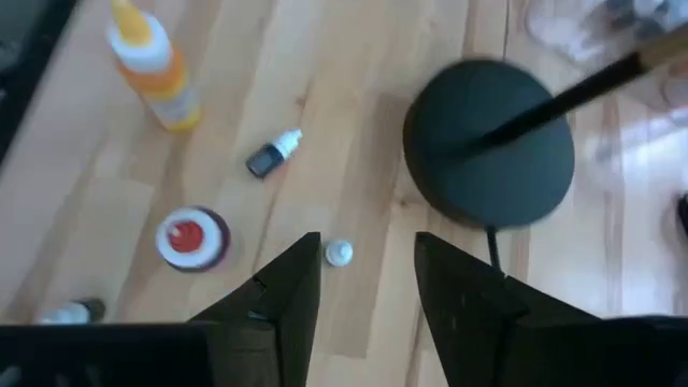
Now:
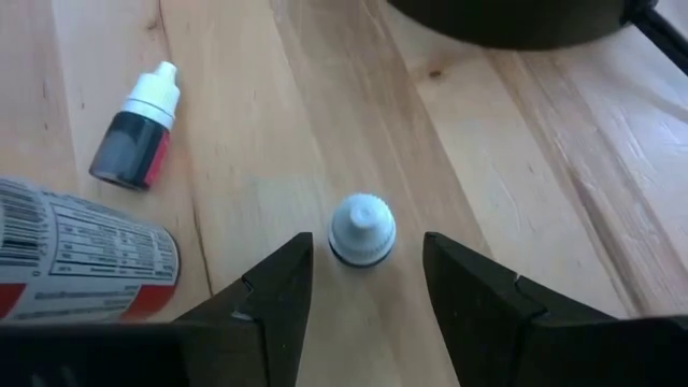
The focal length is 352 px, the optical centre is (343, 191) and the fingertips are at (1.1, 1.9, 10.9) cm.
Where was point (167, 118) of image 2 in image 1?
[286, 155]
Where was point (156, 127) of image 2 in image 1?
[280, 157]
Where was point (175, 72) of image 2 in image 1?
[300, 136]
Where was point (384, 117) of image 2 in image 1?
[372, 208]
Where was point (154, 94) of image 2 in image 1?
[287, 143]
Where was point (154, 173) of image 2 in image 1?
[269, 175]
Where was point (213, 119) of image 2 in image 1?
[303, 169]
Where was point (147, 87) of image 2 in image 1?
[287, 140]
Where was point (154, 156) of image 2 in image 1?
[273, 168]
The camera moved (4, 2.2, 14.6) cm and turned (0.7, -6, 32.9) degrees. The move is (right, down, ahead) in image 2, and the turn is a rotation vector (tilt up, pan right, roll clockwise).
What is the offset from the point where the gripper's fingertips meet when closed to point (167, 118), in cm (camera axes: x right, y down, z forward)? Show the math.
Same point in image 1: (286, 155)
Lens distortion: small
Corrected for the turn = (286, 155) rotated by (-0.7, 6, -32.9) degrees = (312, 186)
Parallax in x = 312 - 167 = 145 px
Pixels from centre = 312 - 343 = -31 px
Depth = (focal length · move right - pixels from centre · move ahead) / parallax = (352 · 4 - (-31) · 14.6) / 145 = (1408 - (-452.6)) / 145 = 1860.6 / 145 = 12.8 cm
Right of the camera = (x - centre x) · depth / focal length = (167 - 343) · 12.8 / 352 = -6.4 cm
Down from the camera = (y - centre y) · depth / focal length = (118 - 191) · 12.8 / 352 = -2.7 cm
Offset = (right, down, depth) - fingertips = (-6.4, -2.7, 12.8) - (1.1, 1.9, 10.9) = (-7.5, -4.6, 1.9) cm
If I closed now, would that point be between the fingertips? no
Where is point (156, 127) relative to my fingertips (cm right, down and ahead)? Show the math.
Same point in image 1: (280, 157)
Lens distortion: small
Corrected for the turn = (280, 157) rotated by (-0.7, 6, -32.9) degrees = (309, 190)
Parallax in x = 309 - 156 = 153 px
Pixels from centre = 309 - 343 = -34 px
Depth = (focal length · move right - pixels from centre · move ahead) / parallax = (352 · 4 - (-34) · 14.6) / 153 = (1408 - (-496.4)) / 153 = 1904.4 / 153 = 12.4 cm
Right of the camera = (x - centre x) · depth / focal length = (156 - 343) · 12.4 / 352 = -6.6 cm
Down from the camera = (y - centre y) · depth / focal length = (127 - 191) · 12.4 / 352 = -2.3 cm
Offset = (right, down, depth) - fingertips = (-6.6, -2.3, 12.4) - (1.1, 1.9, 10.9) = (-7.7, -4.2, 1.5) cm
If I closed now, would that point be between the fingertips? no
